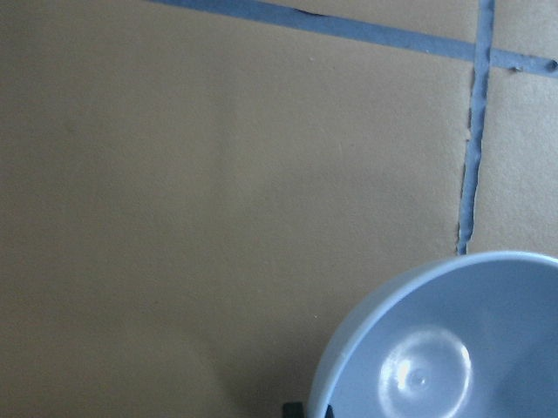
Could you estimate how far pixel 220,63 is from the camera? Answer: Pixel 220,63 sits about 18.9 centimetres away.
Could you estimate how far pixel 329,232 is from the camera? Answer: Pixel 329,232 sits about 20.1 centimetres away.
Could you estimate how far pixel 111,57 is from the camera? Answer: Pixel 111,57 sits about 17.9 centimetres away.
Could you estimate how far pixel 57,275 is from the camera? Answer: Pixel 57,275 sits about 17.5 centimetres away.
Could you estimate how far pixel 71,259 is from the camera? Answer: Pixel 71,259 sits about 17.6 centimetres away.
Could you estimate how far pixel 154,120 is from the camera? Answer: Pixel 154,120 sits about 18.3 centimetres away.
